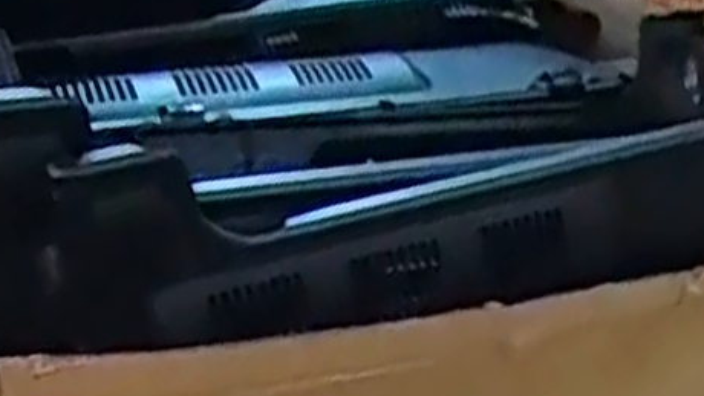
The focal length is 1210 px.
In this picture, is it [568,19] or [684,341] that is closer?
[684,341]

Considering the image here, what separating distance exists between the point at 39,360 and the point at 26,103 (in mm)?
115

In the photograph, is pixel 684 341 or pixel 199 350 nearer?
pixel 199 350

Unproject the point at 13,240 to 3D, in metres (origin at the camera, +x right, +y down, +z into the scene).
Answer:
(-0.150, 0.019, 0.548)

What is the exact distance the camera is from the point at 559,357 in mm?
630

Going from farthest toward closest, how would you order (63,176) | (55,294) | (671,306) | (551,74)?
(551,74) → (671,306) → (55,294) → (63,176)

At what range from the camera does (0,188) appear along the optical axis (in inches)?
21.75

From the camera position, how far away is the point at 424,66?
2.487 feet

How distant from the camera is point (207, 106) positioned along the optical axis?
702 mm

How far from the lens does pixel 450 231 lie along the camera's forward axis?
0.594 metres

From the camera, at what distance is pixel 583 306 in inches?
24.75

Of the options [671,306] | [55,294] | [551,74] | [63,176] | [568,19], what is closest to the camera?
[63,176]

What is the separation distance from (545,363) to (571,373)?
21mm

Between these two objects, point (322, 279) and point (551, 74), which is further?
point (551, 74)

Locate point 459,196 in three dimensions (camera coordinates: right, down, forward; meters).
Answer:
(0.053, -0.001, 0.595)

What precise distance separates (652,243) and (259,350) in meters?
0.221

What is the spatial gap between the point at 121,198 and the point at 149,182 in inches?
0.53

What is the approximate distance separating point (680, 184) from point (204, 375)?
0.267m

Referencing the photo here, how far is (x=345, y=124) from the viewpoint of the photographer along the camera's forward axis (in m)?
0.680

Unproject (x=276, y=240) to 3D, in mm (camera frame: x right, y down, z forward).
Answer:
(-35, 20, 568)

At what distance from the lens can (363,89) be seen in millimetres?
727

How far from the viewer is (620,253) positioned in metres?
0.633

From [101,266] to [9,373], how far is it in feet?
0.200
